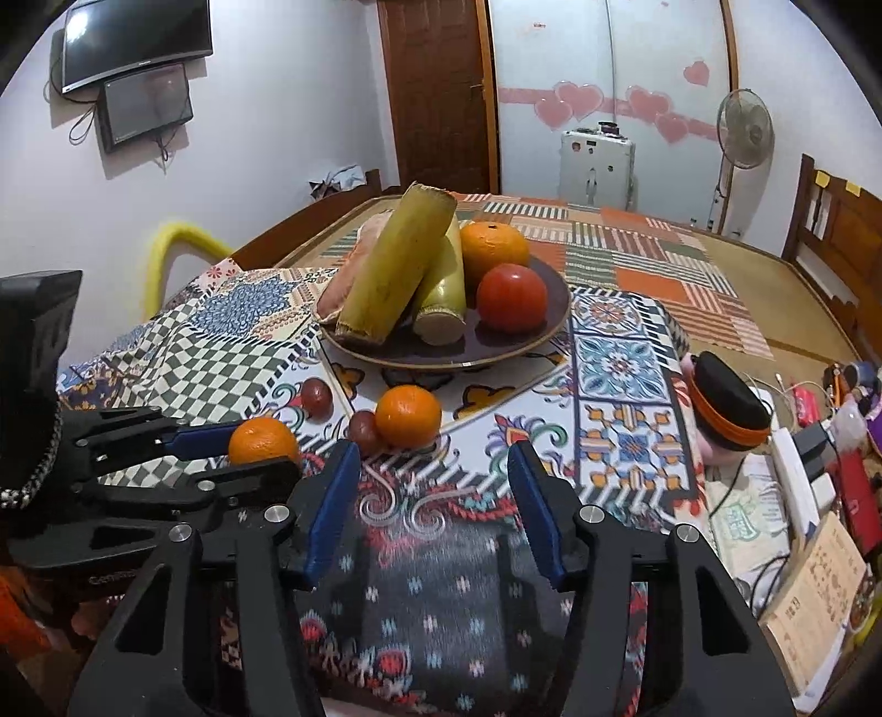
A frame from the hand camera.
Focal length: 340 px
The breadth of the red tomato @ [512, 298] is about 4.6 centimetres.
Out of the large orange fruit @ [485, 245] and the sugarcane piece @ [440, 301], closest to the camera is the sugarcane piece.
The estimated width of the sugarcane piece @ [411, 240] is 3.6 centimetres.
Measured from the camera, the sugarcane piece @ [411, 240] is 19.2 centimetres away.
